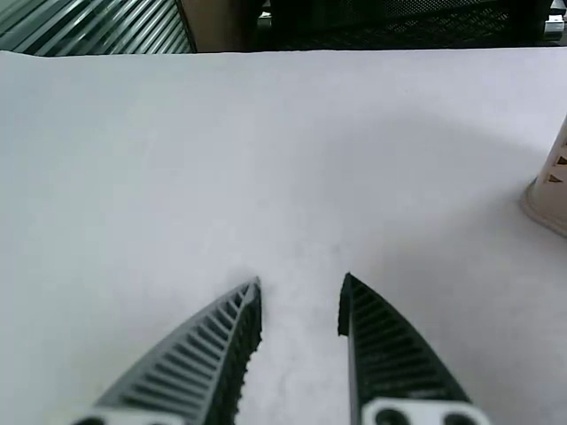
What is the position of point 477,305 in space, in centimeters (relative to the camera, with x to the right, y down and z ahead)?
(10.6, 5.1, 21.1)

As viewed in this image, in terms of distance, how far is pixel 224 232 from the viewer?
26.1cm

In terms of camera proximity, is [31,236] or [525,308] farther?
[31,236]

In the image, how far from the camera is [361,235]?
0.249m

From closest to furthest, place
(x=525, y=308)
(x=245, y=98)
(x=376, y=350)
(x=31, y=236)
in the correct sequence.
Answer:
1. (x=376, y=350)
2. (x=525, y=308)
3. (x=31, y=236)
4. (x=245, y=98)

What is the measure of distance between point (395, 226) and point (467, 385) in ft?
0.314

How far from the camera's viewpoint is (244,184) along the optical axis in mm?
285

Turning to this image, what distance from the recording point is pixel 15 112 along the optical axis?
37.2 cm

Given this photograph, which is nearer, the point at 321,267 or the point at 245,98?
the point at 321,267

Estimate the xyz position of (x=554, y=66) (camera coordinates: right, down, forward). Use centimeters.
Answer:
(22.7, -11.5, 32.7)

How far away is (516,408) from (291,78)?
0.293 metres

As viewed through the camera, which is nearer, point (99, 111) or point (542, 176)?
point (542, 176)

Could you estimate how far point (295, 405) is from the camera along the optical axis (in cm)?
19.2

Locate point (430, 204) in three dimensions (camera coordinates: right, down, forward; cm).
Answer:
(9.9, -0.2, 25.6)

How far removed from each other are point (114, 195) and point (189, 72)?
15.8cm

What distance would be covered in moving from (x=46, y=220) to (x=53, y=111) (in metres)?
0.136

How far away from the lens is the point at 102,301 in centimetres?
23.9

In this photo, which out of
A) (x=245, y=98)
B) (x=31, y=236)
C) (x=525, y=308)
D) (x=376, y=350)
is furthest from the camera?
(x=245, y=98)

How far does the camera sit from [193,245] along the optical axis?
257 millimetres

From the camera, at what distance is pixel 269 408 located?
0.631 feet

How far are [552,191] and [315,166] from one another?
142 millimetres

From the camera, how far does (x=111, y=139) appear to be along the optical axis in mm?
334
